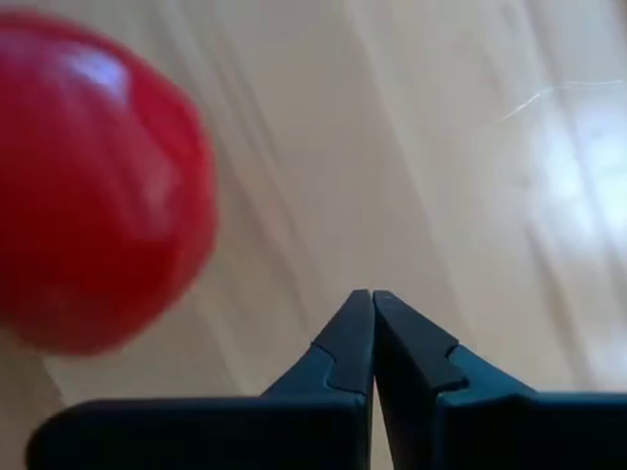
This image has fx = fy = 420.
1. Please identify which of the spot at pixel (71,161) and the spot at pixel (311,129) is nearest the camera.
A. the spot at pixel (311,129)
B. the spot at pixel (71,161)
B
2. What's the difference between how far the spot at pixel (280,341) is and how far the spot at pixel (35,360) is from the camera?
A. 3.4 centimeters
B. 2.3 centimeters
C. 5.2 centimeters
B
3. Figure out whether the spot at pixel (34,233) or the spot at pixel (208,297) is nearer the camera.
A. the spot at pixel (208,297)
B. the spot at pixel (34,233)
B
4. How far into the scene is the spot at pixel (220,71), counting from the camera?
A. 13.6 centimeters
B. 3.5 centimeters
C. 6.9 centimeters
A
